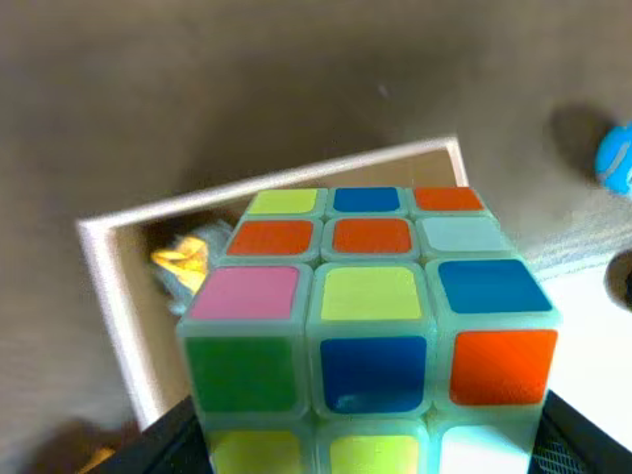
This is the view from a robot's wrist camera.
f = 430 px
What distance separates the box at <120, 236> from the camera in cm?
21.2 cm

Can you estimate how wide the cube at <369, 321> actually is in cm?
1.8 cm

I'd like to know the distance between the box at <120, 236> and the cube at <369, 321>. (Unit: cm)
19.8 cm

